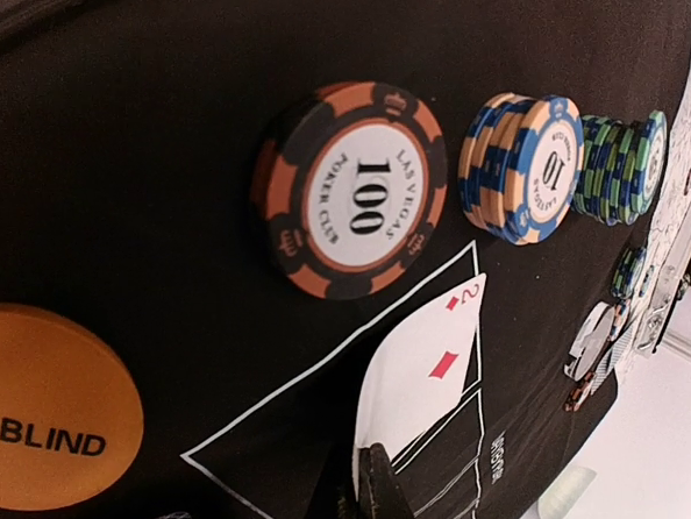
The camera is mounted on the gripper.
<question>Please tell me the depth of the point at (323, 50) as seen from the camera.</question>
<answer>about 0.060 m</answer>
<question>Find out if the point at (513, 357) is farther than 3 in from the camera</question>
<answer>yes</answer>
